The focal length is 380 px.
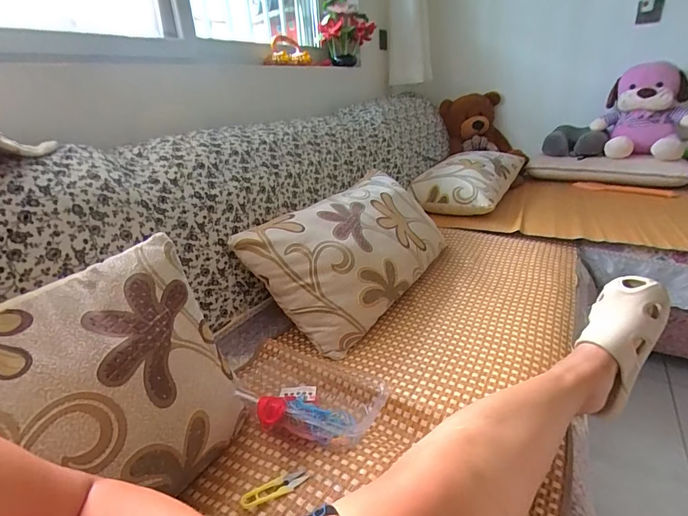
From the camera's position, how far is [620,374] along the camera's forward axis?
0.64 m

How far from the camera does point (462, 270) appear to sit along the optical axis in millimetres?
1079

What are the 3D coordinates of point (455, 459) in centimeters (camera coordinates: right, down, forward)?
(12.4, 22.5, 42.7)

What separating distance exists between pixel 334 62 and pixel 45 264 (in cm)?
144.8

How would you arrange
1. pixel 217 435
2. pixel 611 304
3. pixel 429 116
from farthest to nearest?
pixel 429 116
pixel 611 304
pixel 217 435

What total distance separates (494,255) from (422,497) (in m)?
0.92

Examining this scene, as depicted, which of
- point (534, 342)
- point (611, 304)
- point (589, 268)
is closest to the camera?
point (611, 304)

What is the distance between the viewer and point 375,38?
187.0cm

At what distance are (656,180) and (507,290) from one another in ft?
4.10

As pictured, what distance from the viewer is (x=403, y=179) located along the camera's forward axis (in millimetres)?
1549

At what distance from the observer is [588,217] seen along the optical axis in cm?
138.8

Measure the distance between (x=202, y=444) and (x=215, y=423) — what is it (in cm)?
3.3

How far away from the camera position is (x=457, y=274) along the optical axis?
1.06m

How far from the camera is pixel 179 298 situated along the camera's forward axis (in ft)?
1.87

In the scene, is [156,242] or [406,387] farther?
[406,387]

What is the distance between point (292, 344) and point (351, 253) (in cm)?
24.2

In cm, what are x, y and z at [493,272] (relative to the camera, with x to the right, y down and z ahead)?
(41.8, 4.0, 106.6)

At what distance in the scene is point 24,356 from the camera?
17.08 inches

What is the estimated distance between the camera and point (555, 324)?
0.83 metres

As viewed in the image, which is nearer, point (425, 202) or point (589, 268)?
point (589, 268)

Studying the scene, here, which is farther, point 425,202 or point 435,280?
point 425,202

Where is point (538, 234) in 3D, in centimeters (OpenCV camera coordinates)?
(66.9, -8.1, 131.1)

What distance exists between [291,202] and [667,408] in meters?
1.42
